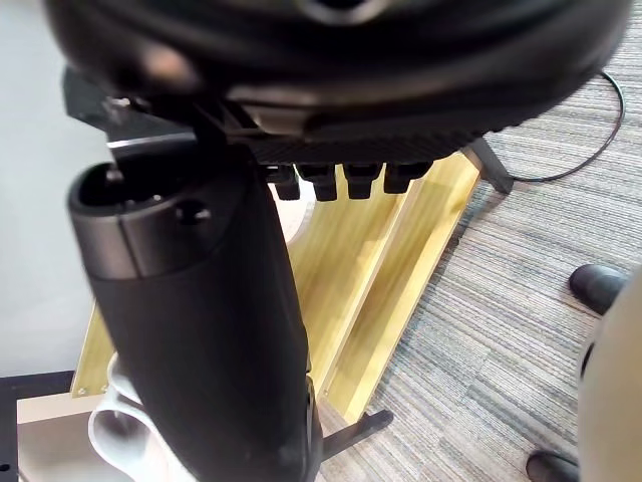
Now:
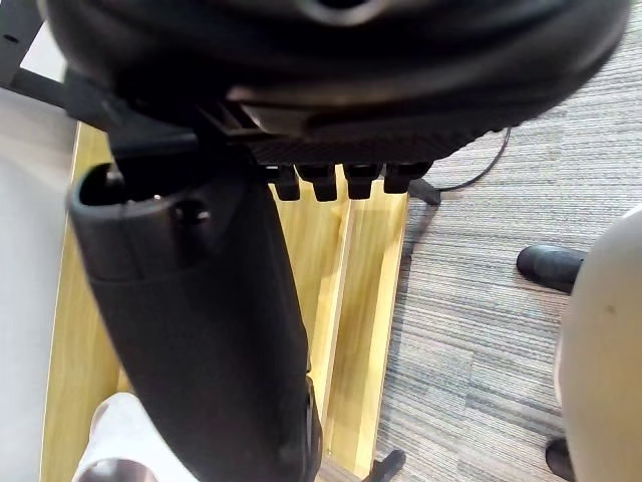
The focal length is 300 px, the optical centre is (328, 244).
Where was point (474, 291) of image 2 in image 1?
[514, 293]
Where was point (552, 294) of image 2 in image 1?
[594, 318]
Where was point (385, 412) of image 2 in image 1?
[386, 375]
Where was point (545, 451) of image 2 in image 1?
[528, 457]
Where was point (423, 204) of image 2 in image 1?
[491, 189]
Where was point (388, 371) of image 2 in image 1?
[401, 341]
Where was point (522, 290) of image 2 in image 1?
[564, 306]
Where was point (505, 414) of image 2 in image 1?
[501, 413]
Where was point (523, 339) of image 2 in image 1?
[547, 353]
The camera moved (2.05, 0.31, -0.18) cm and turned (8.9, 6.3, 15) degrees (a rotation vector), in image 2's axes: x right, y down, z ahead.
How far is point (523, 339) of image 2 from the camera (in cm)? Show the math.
In image 1: (547, 353)
Lens distortion: small
Corrected for the turn = (547, 353) rotated by (-8.9, -6.3, -15) degrees = (536, 341)
Parallax in x = 536 − 523 = 13 px
Pixels from centre = 536 − 328 = 208 px
Depth = (focal length × move right − pixels from centre × move ahead) / parallax = (300 × 2.05 − 208 × (-0.18)) / 13 = (615 − (-37.44)) / 13 = 652.44 / 13 = 50.2 cm
